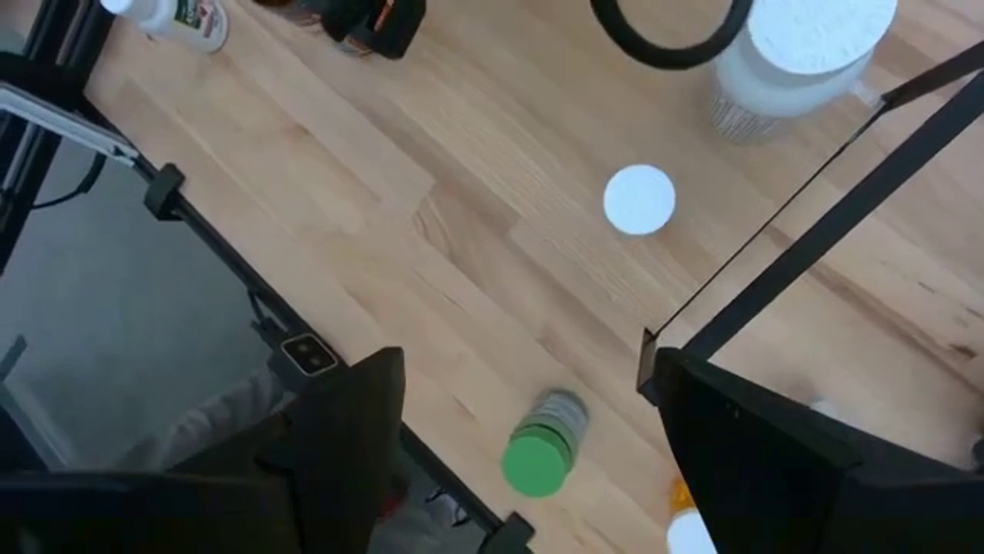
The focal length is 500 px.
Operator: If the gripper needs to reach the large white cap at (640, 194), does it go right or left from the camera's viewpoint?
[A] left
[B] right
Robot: B
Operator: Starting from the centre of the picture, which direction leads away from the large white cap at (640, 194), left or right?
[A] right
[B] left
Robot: B
